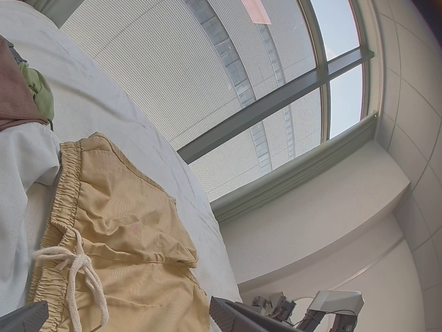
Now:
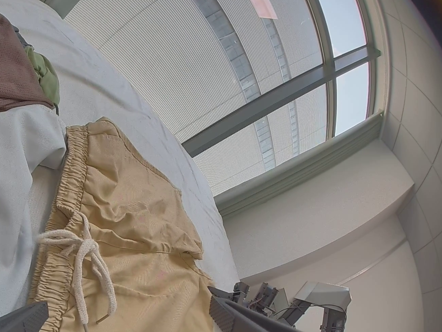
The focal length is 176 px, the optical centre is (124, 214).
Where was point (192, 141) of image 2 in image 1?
[188, 148]
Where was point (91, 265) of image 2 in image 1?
[84, 278]
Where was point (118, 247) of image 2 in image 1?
[111, 260]
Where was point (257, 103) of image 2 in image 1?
[252, 108]
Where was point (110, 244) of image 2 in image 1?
[103, 257]
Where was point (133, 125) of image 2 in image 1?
[128, 136]
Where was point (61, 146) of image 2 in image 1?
[55, 164]
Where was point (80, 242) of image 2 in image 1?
[73, 257]
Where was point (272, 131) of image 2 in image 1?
[268, 135]
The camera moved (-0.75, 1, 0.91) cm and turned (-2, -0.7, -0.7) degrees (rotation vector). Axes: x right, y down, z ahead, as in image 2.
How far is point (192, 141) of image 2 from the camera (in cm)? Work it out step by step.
Match in image 1: (188, 148)
Lens distortion: too large to triangulate
Depth by eye ≈ 143.4 cm
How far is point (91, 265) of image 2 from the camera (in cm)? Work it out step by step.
Match in image 1: (84, 278)
Lens distortion: small
With the camera's turn undone = (84, 278) rotated by (2, 0.7, 0.7) degrees = (86, 270)
Parallax in x = 86 - 91 = -5 px, too small to triangulate
Depth by eye ≈ 17.8 cm
